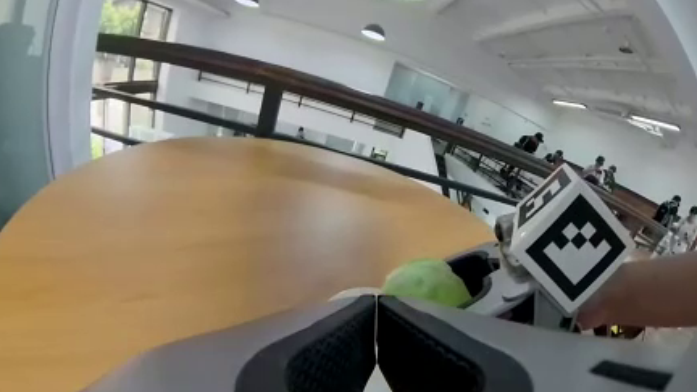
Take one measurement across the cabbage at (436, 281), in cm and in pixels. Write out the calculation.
True size ≈ 7.1 cm
Edge pixels: (388, 274), (465, 286)
Apparent size = √((465 - 388)² + (286 - 274)²) = 78 px
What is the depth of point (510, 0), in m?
3.894
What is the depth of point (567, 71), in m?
5.079
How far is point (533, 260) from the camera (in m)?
0.134
